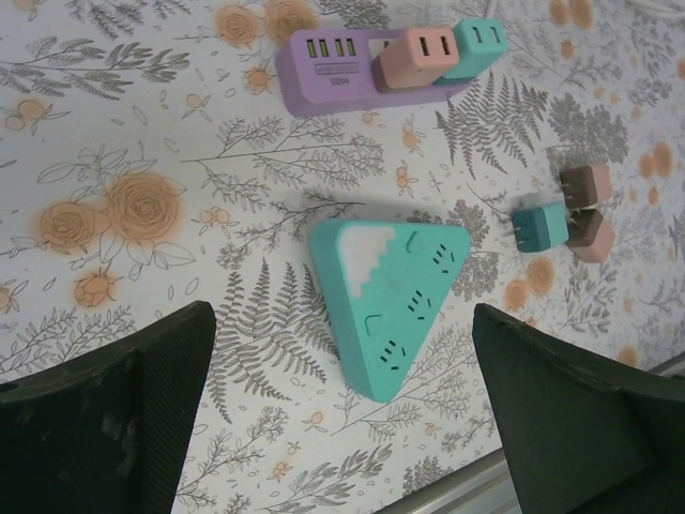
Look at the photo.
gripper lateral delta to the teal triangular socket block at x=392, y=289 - Right: 35 mm
